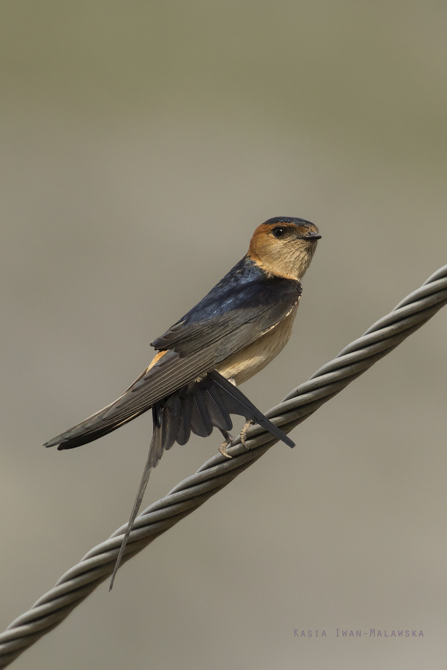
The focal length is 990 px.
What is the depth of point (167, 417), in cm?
36.9
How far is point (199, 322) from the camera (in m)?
0.392
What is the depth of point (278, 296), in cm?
40.5
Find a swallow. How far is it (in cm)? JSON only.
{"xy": [215, 353], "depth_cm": 37.9}
